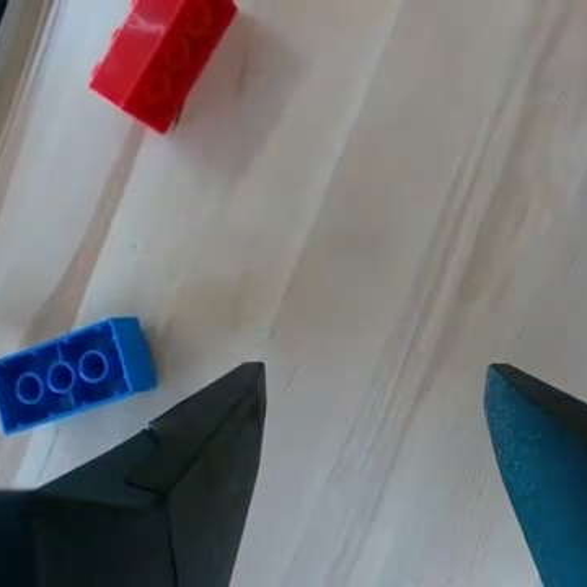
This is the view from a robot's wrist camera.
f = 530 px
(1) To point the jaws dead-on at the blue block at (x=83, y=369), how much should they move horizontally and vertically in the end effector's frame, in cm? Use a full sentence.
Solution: In the tool frame, pointing the fingers straight at the blue block at (x=83, y=369) calls for a shift of 11.3 centimeters left and 4.5 centimeters down.
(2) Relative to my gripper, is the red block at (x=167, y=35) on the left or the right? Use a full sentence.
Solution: Compared with the jaws, the red block at (x=167, y=35) is off to the left.
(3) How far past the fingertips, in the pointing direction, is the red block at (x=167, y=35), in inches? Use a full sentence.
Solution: The forward offset of the red block at (x=167, y=35) from the gripper's fingertips along the approach axis is 5.0 inches.
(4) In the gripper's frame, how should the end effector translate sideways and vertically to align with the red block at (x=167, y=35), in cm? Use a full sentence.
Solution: The alignment correction needed for the red block at (x=167, y=35) in the gripper frame is 7.5 centimeters left and 8.2 centimeters up.
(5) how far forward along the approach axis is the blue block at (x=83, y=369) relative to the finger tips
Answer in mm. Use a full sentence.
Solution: Only counting the approach direction, the blue block at (x=83, y=369) is forward of the fingertip plane by 94 millimeters.
